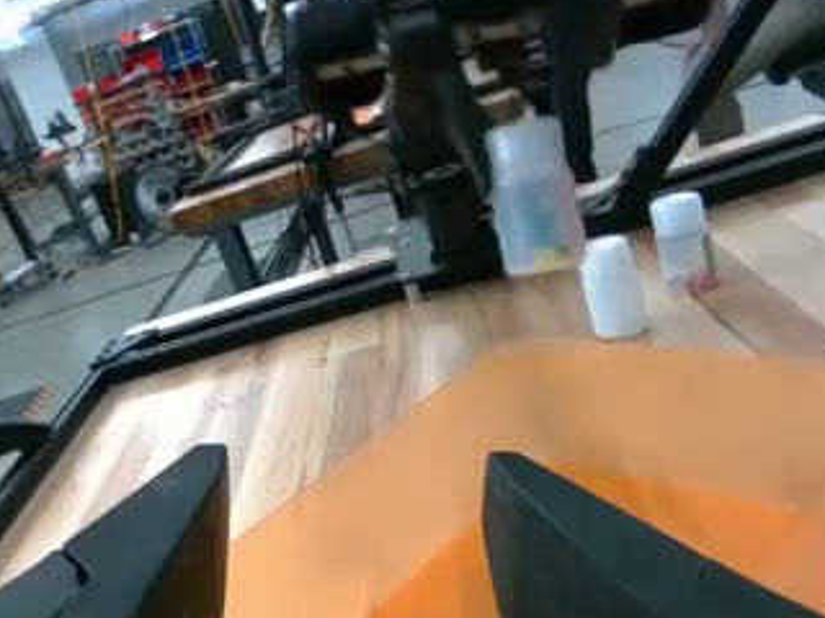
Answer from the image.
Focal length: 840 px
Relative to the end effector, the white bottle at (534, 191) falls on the right.
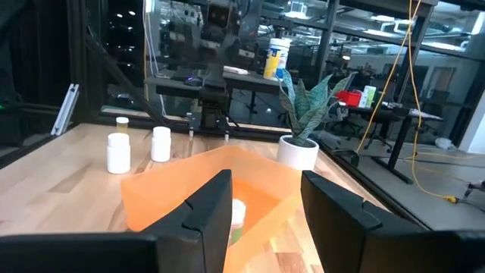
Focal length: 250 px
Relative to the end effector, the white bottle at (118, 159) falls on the left.
